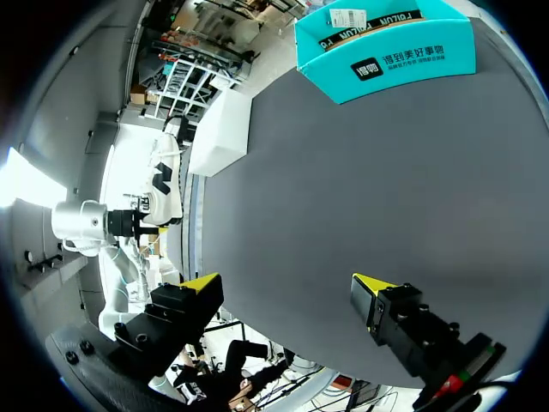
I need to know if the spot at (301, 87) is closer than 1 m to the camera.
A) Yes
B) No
A) Yes

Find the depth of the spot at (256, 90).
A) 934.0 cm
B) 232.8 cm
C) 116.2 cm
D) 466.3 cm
B) 232.8 cm

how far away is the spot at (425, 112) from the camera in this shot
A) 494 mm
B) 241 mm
B) 241 mm

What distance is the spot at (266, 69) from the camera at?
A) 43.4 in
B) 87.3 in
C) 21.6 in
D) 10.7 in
B) 87.3 in

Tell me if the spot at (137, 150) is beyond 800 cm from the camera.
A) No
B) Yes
A) No

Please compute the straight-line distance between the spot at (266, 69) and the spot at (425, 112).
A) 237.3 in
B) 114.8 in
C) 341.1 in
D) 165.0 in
B) 114.8 in

